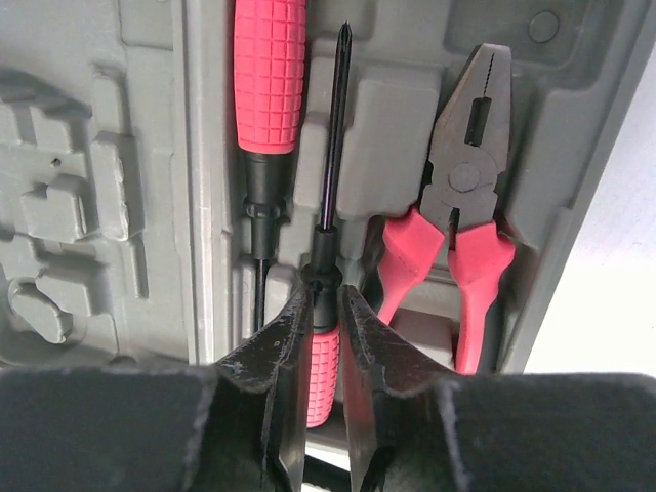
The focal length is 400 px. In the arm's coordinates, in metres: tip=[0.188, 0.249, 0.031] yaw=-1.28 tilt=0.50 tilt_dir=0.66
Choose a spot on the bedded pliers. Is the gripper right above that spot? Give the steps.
Bedded pliers: at (467, 151)
Going straight down, the gripper lands at: (326, 290)
Offset right in the picture ~ 0.044 m
Offset up in the picture ~ 0.053 m
Picture right, in the arm's axes = (cos(yaw), sin(yaw)) = (cos(-1.28), sin(-1.28)) = (0.287, -0.958)
Picture up, in the arm's axes = (-sin(yaw), cos(yaw)) = (0.958, 0.287)
Move = offset right * picture right + offset up * picture up = 0.044 * (0.287, -0.958) + 0.053 * (0.958, 0.287) = (0.063, -0.027) m
Target = tip + move = (0.188, 0.249) + (0.063, -0.027) = (0.251, 0.222) m
Distance to move = sqrt(0.063**2 + (-0.027)**2) = 0.069 m
Lined up (within 0.02 m)? 0.069 >= 0.02, so no
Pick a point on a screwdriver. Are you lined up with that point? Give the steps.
Screwdriver: at (270, 26)
Going straight down, the gripper lands at: (326, 290)
Offset right in the picture ~ -0.016 m
Offset up in the picture ~ 0.087 m
Picture right, in the arm's axes = (cos(yaw), sin(yaw)) = (cos(-1.28), sin(-1.28)) = (0.287, -0.958)
Picture up, in the arm's axes = (-sin(yaw), cos(yaw)) = (0.958, 0.287)
Move = offset right * picture right + offset up * picture up = -0.016 * (0.287, -0.958) + 0.087 * (0.958, 0.287) = (0.079, 0.040) m
Target = tip + move = (0.188, 0.249) + (0.079, 0.040) = (0.267, 0.289) m
Distance to move = sqrt(0.079**2 + 0.040**2) = 0.089 m
Lined up (within 0.02 m)? 0.089 >= 0.02, so no
